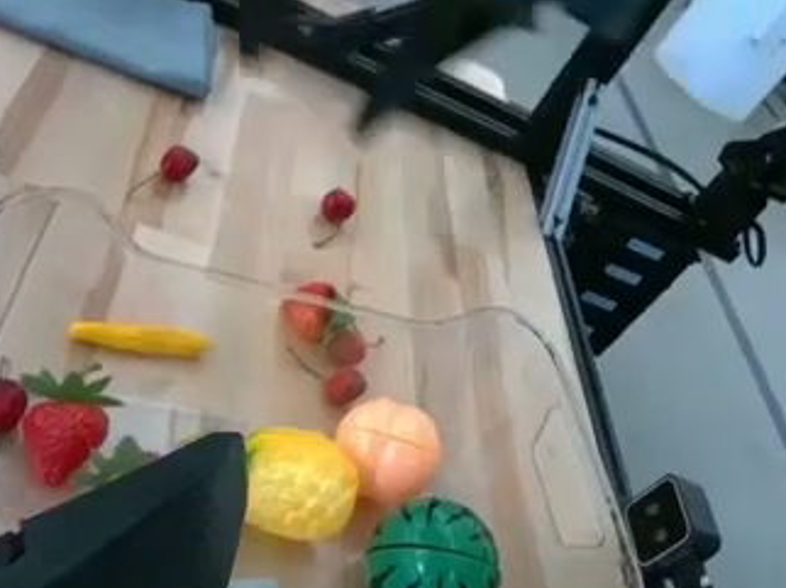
If I slice the image with a vertical cut through the gripper, which piece, right or left, would contain the yellow toy pineapple?

Left.

After giving the photo a quarter turn to the left, is the gripper below or above the yellow toy pineapple?

Above.

